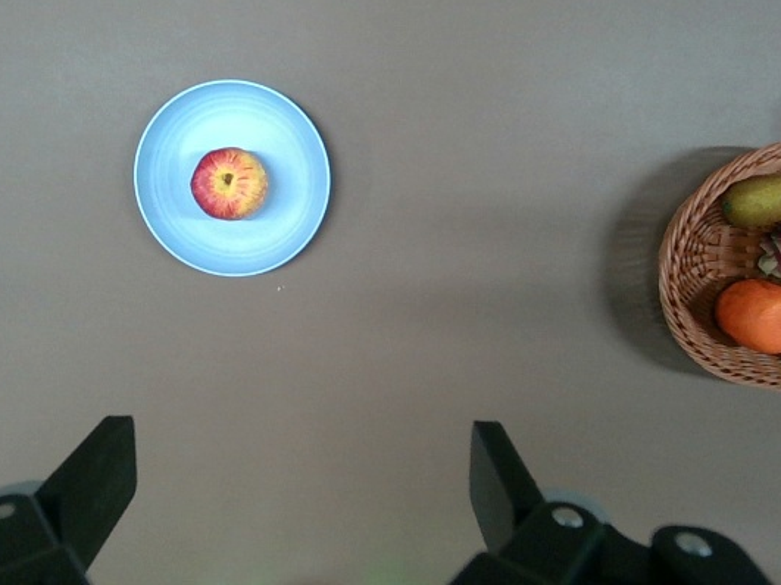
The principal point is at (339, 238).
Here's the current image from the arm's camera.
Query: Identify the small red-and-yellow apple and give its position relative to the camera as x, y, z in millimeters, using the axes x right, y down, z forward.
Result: (-105, -55, 538)
